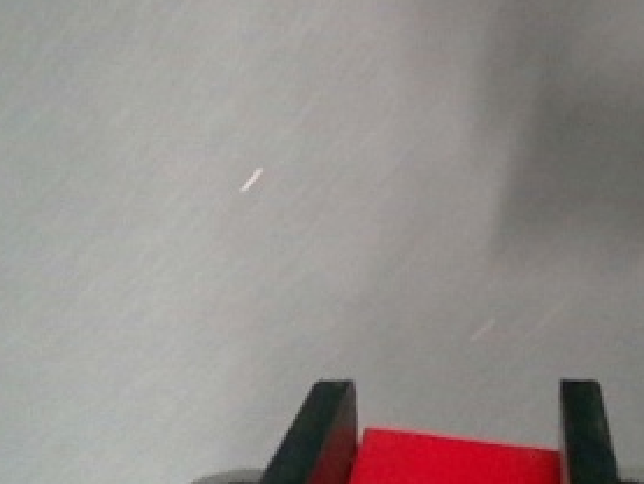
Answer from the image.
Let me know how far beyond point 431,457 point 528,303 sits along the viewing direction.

3.0 inches

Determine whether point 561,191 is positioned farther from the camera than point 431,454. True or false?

true

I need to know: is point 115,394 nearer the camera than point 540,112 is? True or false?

false

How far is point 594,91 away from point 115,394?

5.8 inches

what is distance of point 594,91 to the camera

7.8 inches

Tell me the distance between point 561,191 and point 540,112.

0.8 inches

